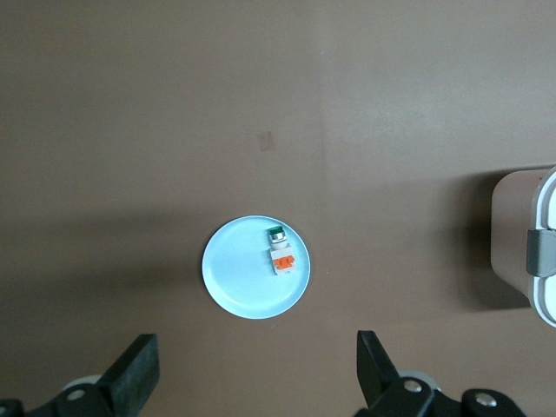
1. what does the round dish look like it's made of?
probably plastic
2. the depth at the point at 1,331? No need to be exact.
0.60 m.
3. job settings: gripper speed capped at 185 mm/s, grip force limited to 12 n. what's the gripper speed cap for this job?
the gripper speed is capped at 185 mm/s.
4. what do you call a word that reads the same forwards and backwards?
a palindrome
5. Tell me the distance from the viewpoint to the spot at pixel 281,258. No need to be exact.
About 0.56 m from the camera.
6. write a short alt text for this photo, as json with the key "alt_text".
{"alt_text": "a small white toy-like item on a light blue plate, with dark gripper parts at the bottom edge and a lidded container at the right"}
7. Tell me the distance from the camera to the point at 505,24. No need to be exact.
It's 0.54 m away.
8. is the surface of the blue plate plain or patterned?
plain, no pattern
